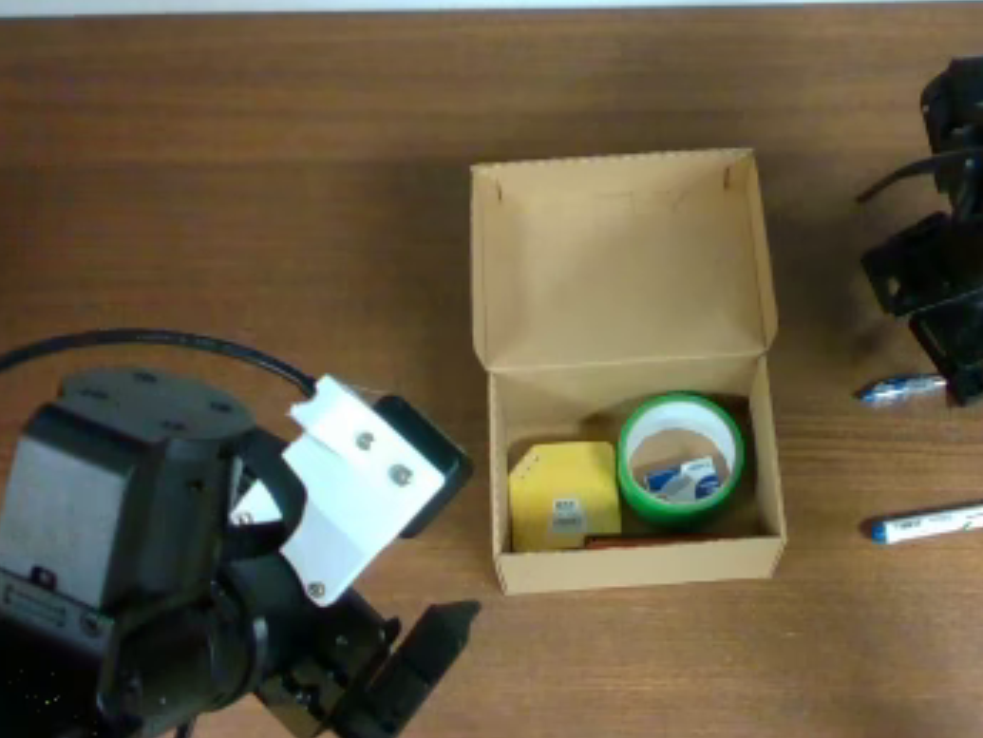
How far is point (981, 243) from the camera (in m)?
0.759
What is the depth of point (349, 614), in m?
0.490
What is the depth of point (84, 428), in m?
0.371
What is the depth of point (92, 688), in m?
0.382
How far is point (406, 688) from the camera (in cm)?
50.9
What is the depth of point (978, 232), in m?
0.754
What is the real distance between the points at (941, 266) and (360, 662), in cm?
47.4
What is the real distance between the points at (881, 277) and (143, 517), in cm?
61.6
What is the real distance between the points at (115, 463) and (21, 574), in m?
0.049
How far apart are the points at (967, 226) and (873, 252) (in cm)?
13.7
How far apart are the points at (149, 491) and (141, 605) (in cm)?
4.0
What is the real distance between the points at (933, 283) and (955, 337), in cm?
4.0
